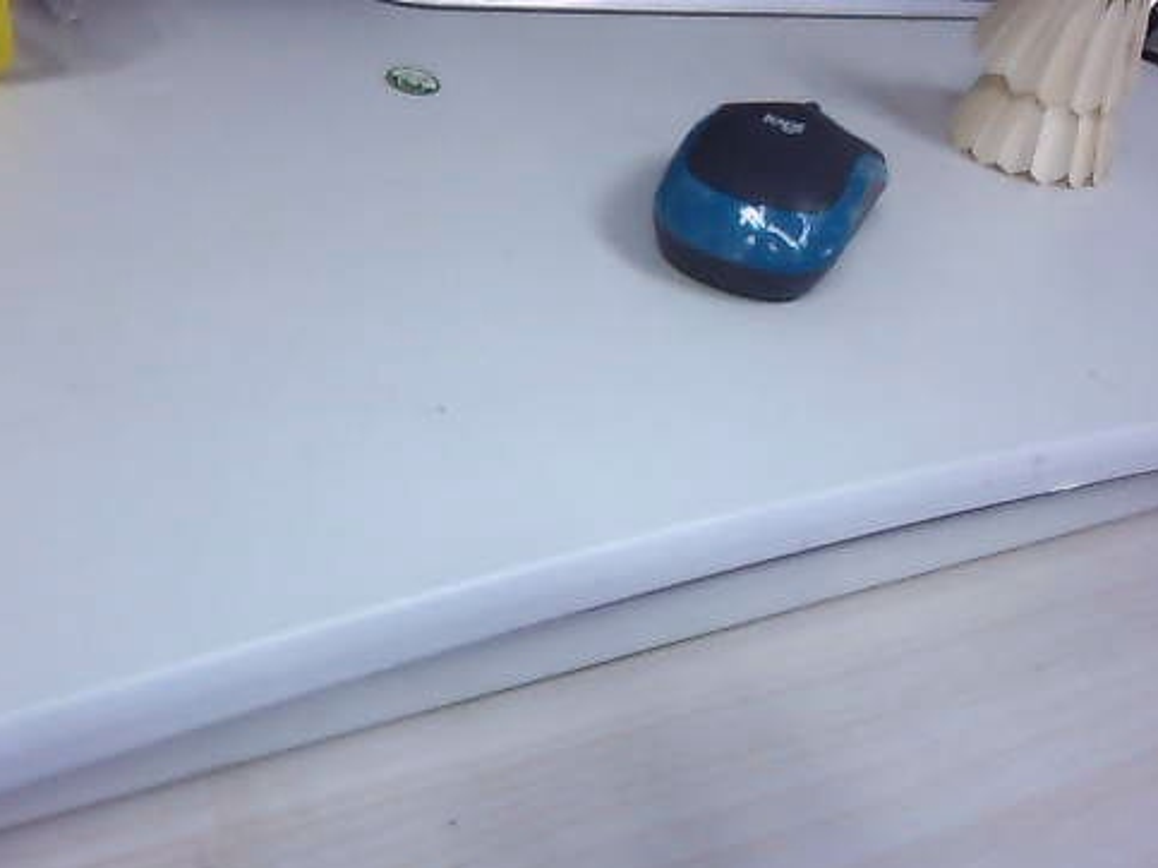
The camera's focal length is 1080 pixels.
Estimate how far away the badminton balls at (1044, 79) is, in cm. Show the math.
Physical span ≈ 5.1 cm
Edge pixels: (978, 61), (1121, 100)
Span in the image = √((1121 − 978)² + (100 − 61)²) = 148 px
Distance from the camera = focal length × physical span / span in the image = 1080 × 5.1 / 148 = 37.2 cm
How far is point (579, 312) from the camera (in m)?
0.284
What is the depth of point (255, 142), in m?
0.322
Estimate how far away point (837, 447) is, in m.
0.259
